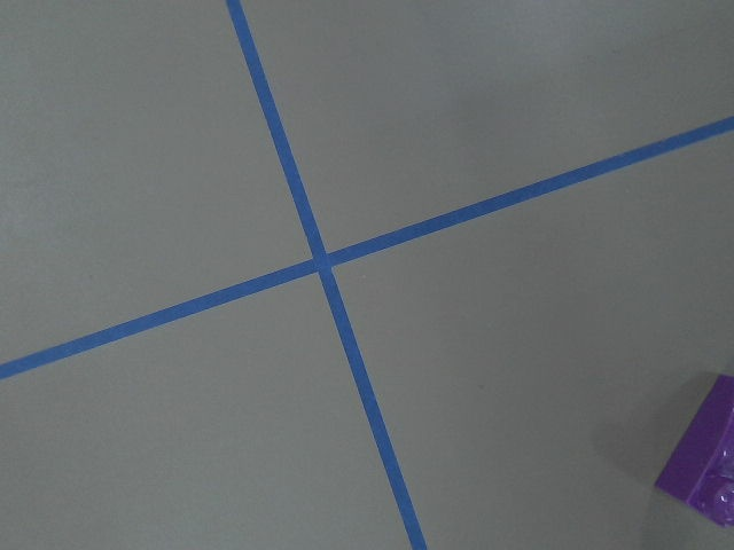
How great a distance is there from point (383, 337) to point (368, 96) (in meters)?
0.18

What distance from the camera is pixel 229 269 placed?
1.256ft

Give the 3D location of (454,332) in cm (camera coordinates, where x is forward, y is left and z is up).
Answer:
(38.3, -6.3, -3.9)

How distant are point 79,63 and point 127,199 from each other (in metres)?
0.11

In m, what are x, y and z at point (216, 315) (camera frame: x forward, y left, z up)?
(0.381, 0.108, -0.027)

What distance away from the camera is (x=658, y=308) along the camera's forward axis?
387 mm

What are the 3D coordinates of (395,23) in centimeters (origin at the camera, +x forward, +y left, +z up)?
(39.5, -2.0, 18.9)

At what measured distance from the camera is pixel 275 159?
388 millimetres

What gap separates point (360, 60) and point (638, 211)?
0.761 ft

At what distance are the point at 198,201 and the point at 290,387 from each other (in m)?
0.15

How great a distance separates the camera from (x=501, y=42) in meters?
0.40

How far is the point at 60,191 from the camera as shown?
1.259 ft

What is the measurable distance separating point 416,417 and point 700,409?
20.5 cm

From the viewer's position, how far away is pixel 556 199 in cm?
39.0

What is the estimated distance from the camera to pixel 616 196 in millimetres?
391

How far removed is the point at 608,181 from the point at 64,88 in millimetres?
403

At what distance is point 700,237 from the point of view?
39.0 centimetres

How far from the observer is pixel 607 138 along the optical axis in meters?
0.39
